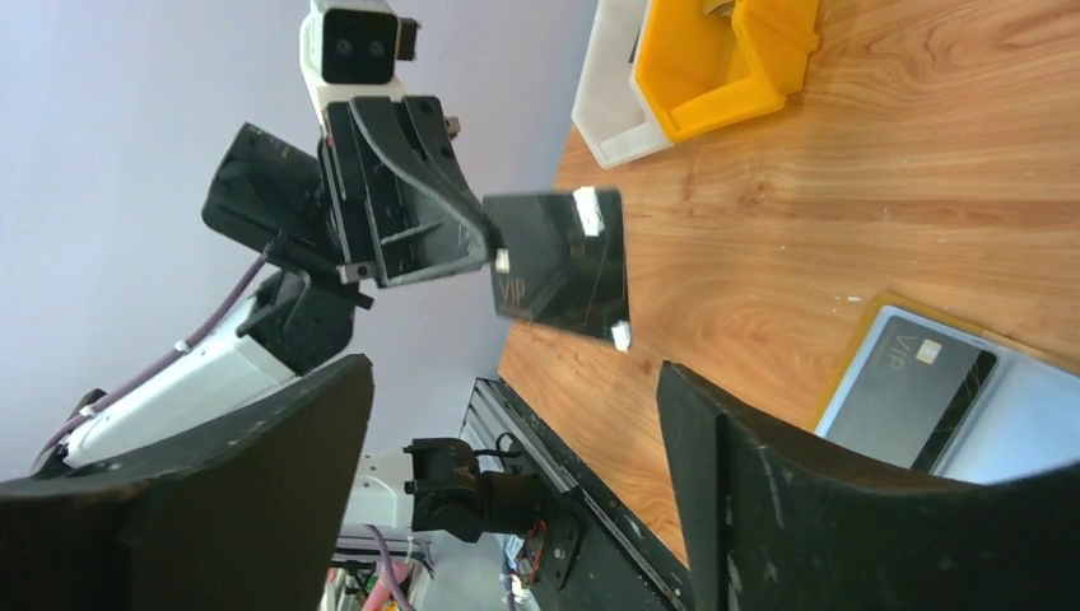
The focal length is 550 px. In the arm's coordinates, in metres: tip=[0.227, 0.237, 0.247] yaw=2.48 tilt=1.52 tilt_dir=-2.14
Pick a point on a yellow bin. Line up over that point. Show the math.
Yellow bin: pixel (721, 64)
Spot straight below the gripper: (996, 479)
Error right in the picture: about -0.054 m
Error up in the picture: about 0.376 m
Picture right, in the arm's axes = (cos(yaw), sin(yaw)) = (cos(2.48), sin(2.48)) = (-0.789, 0.614)
Picture up, in the arm's axes = (-sin(yaw), cos(yaw)) = (-0.614, -0.789)
Move = error right * picture right + error up * picture up = -0.054 * (-0.789, 0.614) + 0.376 * (-0.614, -0.789) = (-0.188, -0.330) m
Target = tip + move = (0.227, 0.237) + (-0.188, -0.330) = (0.039, -0.093) m
Length of the move = sqrt((-0.188)^2 + (-0.330)^2) = 0.380 m
Lined up before moving (within 0.02 m)? 0.380 >= 0.02, so no
